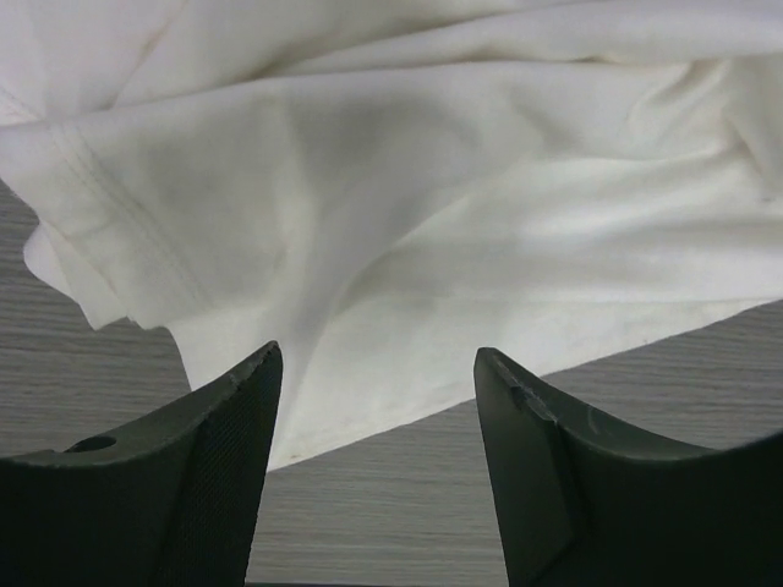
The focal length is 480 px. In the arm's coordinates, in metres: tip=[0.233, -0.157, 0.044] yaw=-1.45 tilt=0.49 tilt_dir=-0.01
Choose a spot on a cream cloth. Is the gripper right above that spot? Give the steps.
Cream cloth: at (428, 184)
Spot straight below the gripper: (376, 312)
Gap right in the picture ≈ 0.018 m
Gap up in the picture ≈ 0.047 m
Picture right, in the arm's axes = (cos(yaw), sin(yaw)) = (cos(-1.45), sin(-1.45)) = (0.121, -0.993)
Picture up, in the arm's axes = (-sin(yaw), cos(yaw)) = (0.993, 0.121)
Move = gap right * picture right + gap up * picture up = 0.018 * (0.121, -0.993) + 0.047 * (0.993, 0.121) = (0.049, -0.012) m
Target = tip + move = (0.233, -0.157) + (0.049, -0.012) = (0.282, -0.169) m
Length of the move = sqrt(0.049^2 + (-0.012)^2) = 0.050 m
Lined up (within 0.02 m)? 0.050 >= 0.02, so no
